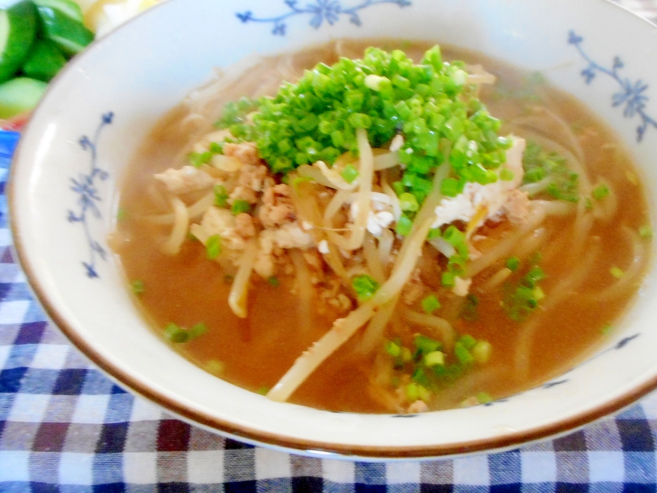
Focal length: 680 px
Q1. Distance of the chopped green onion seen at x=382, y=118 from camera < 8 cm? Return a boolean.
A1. False

